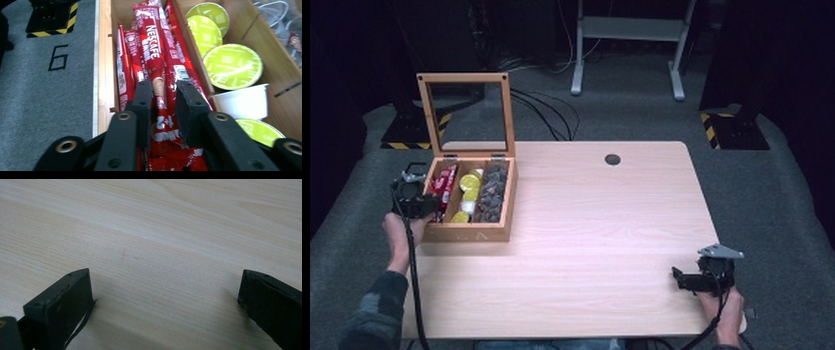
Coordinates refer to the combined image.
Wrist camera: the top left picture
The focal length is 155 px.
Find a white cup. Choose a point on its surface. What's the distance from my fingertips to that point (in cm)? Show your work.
Where the fingertips would meet: at (164, 95), depth ~ 11.4 cm
White cup: at (241, 102), depth ~ 12.9 cm
Forward = object depth - fingertip depth = 12.9 - 11.4 = 1.5 cm
Right of the fingertips ~ 6.7 cm
Down from the fingertips ~ 0.7 cm
Straight-line distance = sqrt(forward**2 + right**2 + down**2) = sqrt(1.5**2 + 6.7**2 + 0.7**2) = 6.9 cm
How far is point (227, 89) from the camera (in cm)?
14.6
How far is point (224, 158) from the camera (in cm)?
5.3
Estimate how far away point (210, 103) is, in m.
0.11
